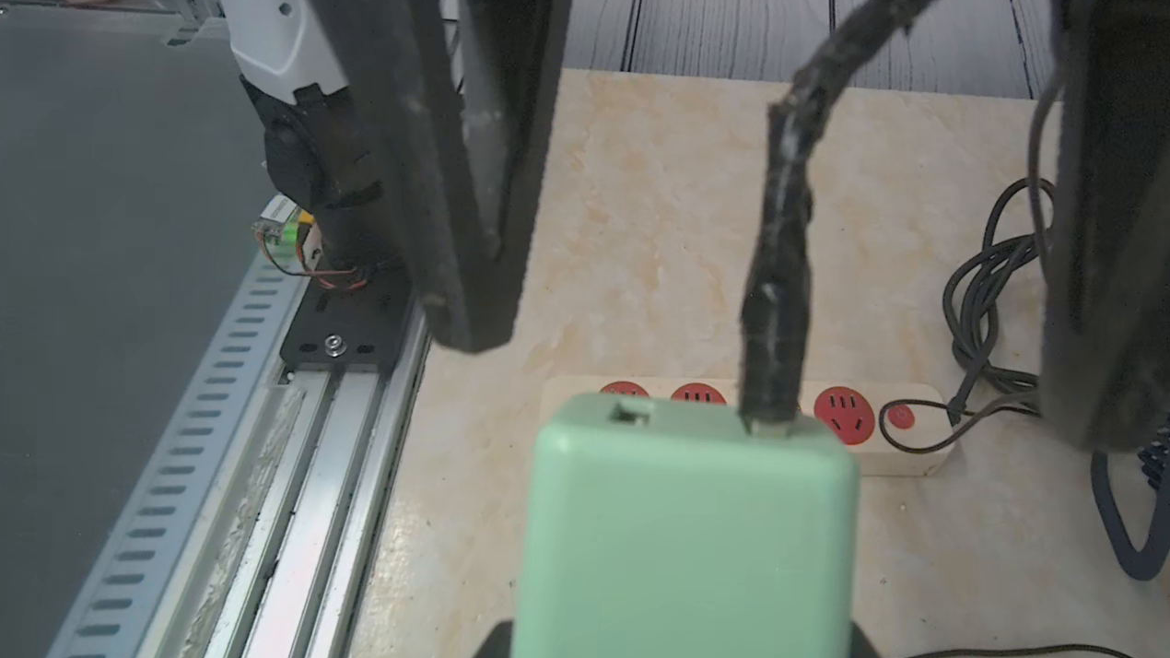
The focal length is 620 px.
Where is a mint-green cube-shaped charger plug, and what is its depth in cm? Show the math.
Pixel: (682, 625)
Edge pixels: (518, 588), (850, 616)
Span in the image = sqrt((850 - 518)**2 + (616 - 588)**2) = 333 px
True span ~ 4.0 cm
Distance from the camera = focal length * true span / span in the image = 620 * 4.0 / 333 = 7.4 cm
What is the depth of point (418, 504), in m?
0.35
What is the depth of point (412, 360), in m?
0.41
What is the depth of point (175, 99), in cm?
54.9
